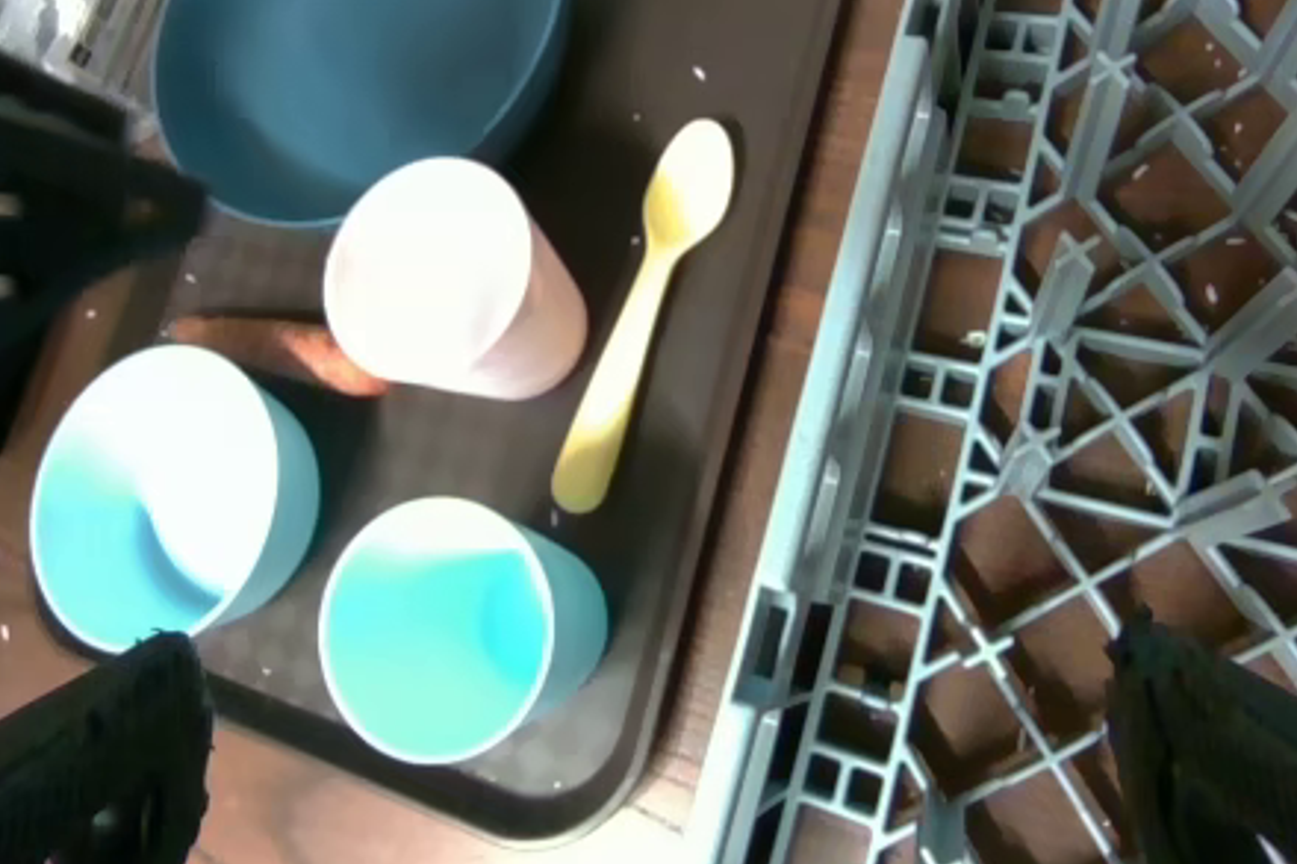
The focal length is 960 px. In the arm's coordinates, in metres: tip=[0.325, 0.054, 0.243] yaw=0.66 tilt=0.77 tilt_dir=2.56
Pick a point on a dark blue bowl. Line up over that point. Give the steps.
Dark blue bowl: pixel (364, 16)
Where the gripper would land: (859, 667)
Error right in the picture: about -0.217 m
Error up in the picture: about 0.296 m
Picture right, in the arm's axes = (cos(yaw), sin(yaw)) = (cos(0.66), sin(0.66)) = (0.790, 0.613)
Picture up, in the arm's axes = (-sin(yaw), cos(yaw)) = (-0.613, 0.790)
Move = error right * picture right + error up * picture up = -0.217 * (0.790, 0.613) + 0.296 * (-0.613, 0.790) = (-0.353, 0.101) m
Goal = tip + move = (0.325, 0.054) + (-0.353, 0.101) = (-0.028, 0.155) m
Length of the move = sqrt((-0.353)^2 + 0.101^2) = 0.367 m
Lined up before the move (within 0.02 m)? 0.367 >= 0.02, so no
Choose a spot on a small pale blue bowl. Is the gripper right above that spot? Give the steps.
Small pale blue bowl: pixel (181, 479)
Where the gripper would land: (859, 667)
Error right in the picture: about -0.289 m
Error up in the picture: about 0.075 m
Picture right, in the arm's axes = (cos(yaw), sin(yaw)) = (cos(0.66), sin(0.66)) = (0.790, 0.613)
Picture up, in the arm's axes = (-sin(yaw), cos(yaw)) = (-0.613, 0.790)
Move = error right * picture right + error up * picture up = -0.289 * (0.790, 0.613) + 0.075 * (-0.613, 0.790) = (-0.274, -0.118) m
Goal = tip + move = (0.325, 0.054) + (-0.274, -0.118) = (0.051, -0.064) m
Length of the move = sqrt((-0.274)^2 + (-0.118)^2) = 0.298 m
Lined up (within 0.02 m)? 0.298 >= 0.02, so no
